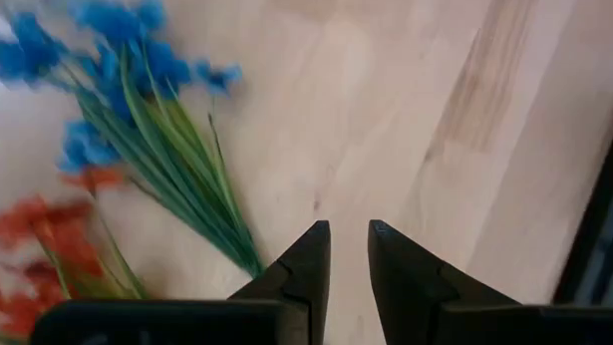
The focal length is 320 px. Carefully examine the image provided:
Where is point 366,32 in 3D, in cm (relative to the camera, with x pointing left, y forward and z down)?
(-4.1, 21.9, -9.5)

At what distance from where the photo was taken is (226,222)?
200 mm

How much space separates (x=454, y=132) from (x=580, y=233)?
94 millimetres

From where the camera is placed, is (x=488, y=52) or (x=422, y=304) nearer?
(x=422, y=304)

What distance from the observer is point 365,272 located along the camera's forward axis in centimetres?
19.7

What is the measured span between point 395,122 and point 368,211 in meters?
0.060

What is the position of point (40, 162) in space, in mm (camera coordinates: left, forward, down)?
(193, 233, -8)

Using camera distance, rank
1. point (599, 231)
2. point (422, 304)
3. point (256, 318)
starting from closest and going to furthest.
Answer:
point (256, 318) → point (422, 304) → point (599, 231)

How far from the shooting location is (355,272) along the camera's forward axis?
7.78 inches

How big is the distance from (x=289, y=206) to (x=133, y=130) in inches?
4.22

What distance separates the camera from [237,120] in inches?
8.68

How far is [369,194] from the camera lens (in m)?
0.204

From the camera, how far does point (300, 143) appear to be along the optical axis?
8.40 inches

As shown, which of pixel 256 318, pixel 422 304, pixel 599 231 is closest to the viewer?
pixel 256 318

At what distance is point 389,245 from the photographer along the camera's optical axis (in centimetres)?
8.2

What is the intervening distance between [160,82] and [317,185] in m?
0.125

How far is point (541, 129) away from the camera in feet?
0.650

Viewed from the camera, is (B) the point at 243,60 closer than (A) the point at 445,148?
No

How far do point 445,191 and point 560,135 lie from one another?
0.079 m

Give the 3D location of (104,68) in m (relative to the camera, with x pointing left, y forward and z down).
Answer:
(0.127, 0.203, -0.065)

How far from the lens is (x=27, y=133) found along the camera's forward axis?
23.8 centimetres

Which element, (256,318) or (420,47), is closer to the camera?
(256,318)

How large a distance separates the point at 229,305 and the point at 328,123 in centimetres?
18.6
